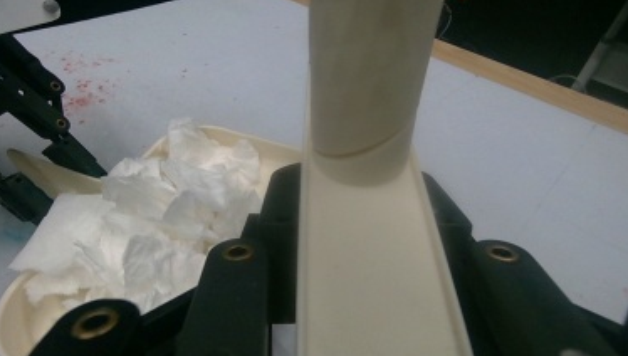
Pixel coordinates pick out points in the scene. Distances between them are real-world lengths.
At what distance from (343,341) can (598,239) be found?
0.245 meters

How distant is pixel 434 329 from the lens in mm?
63

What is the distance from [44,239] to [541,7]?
1.765 m

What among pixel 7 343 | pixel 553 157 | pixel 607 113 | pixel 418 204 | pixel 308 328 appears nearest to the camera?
pixel 308 328

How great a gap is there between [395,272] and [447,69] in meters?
0.374

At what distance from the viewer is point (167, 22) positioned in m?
0.450

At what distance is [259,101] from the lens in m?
0.329

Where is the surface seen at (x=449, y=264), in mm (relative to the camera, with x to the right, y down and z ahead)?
(29, 18, 76)

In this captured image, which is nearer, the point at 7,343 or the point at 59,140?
the point at 7,343

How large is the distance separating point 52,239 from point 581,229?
1.001ft

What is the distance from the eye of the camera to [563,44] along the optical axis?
1.399 meters

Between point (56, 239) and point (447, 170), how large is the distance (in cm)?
24.5

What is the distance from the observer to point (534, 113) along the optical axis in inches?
13.27

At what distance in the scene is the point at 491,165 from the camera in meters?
0.279

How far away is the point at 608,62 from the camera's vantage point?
129.9 centimetres

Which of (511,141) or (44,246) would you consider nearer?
(44,246)

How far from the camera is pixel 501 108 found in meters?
0.341

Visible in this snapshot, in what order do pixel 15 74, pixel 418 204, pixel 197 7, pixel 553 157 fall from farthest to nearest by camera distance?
pixel 197 7 → pixel 553 157 → pixel 15 74 → pixel 418 204

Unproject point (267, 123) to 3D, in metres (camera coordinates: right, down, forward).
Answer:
(-0.038, -0.045, 0.305)

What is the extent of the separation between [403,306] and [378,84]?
0.148ft

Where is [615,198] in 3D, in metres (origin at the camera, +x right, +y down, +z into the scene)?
(0.218, 0.015, 0.259)

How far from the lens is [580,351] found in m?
0.049

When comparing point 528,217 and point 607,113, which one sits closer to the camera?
point 528,217
